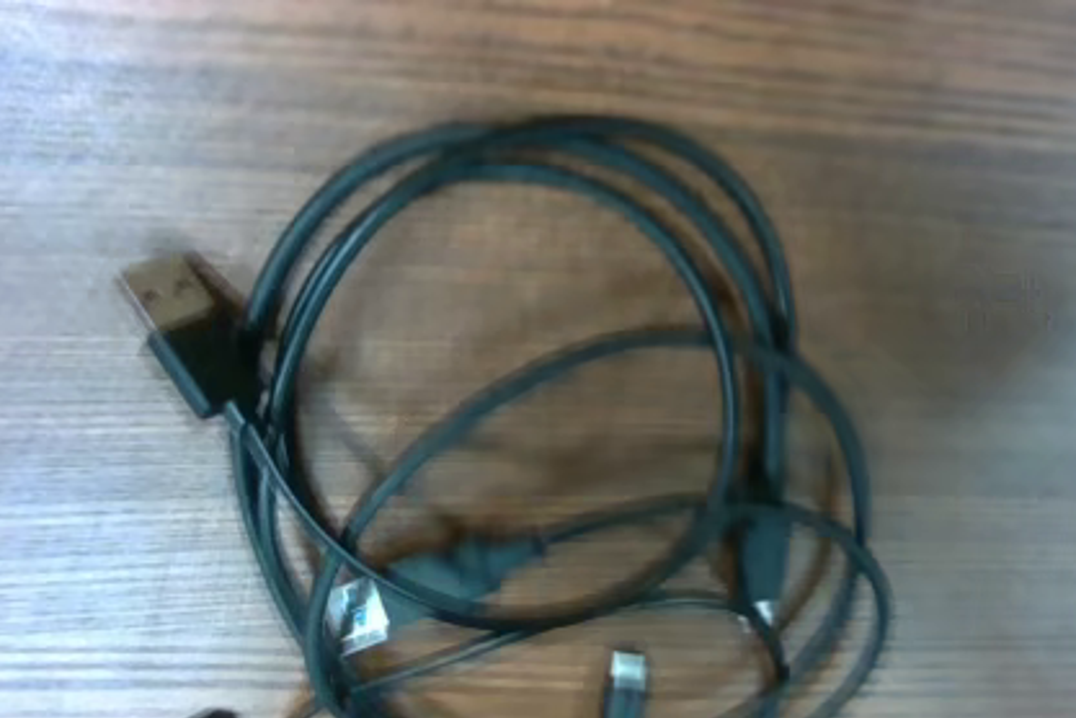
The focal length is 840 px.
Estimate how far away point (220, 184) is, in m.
0.15
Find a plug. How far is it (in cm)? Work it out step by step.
Pixel: (187, 300)
Endpoints: (165, 257), (228, 404)
Apparent size = sqrt((228 - 165)**2 + (404 - 257)**2) = 160 px
Real size ~ 3.0 cm
Depth = focal length * real size / apparent size = 840 * 3.0 / 160 = 15.8 cm
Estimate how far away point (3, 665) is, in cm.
18.4
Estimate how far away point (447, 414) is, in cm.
17.5
